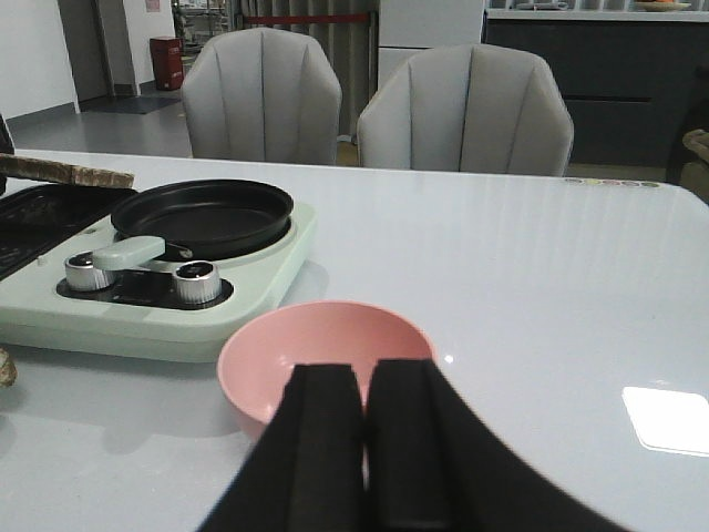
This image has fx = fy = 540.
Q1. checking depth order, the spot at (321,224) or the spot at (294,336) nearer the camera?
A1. the spot at (294,336)

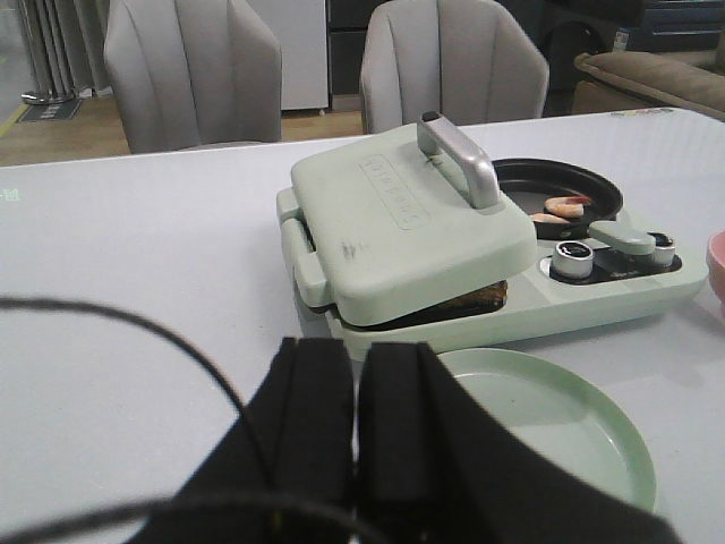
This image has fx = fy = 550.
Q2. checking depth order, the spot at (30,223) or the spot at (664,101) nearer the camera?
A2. the spot at (30,223)

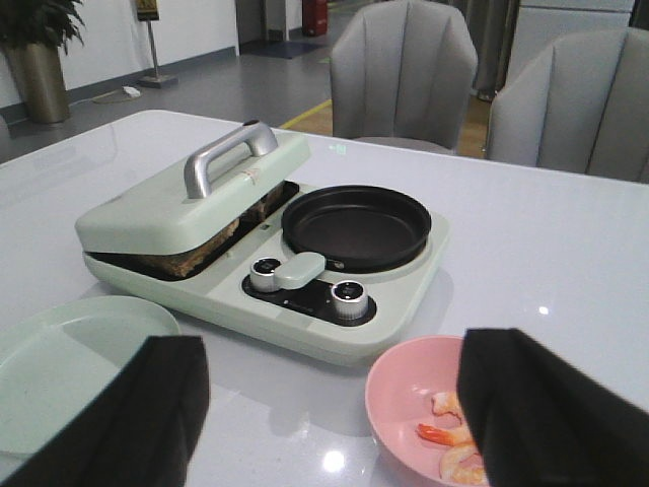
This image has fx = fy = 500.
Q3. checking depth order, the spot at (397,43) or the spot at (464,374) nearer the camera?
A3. the spot at (464,374)

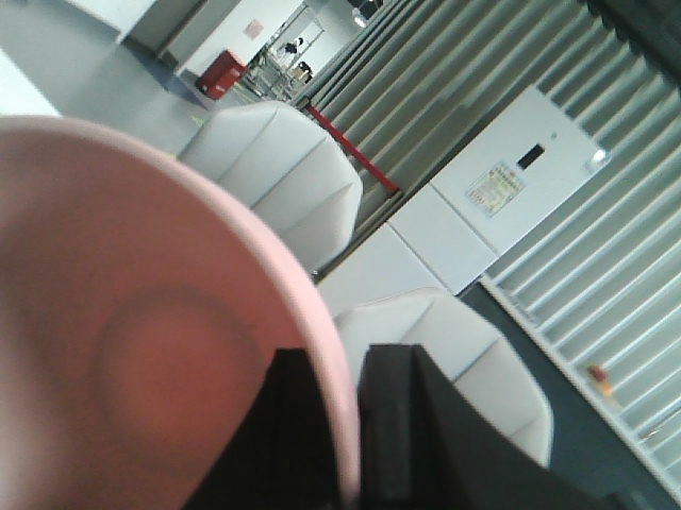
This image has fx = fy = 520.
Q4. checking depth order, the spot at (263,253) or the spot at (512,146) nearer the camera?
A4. the spot at (263,253)

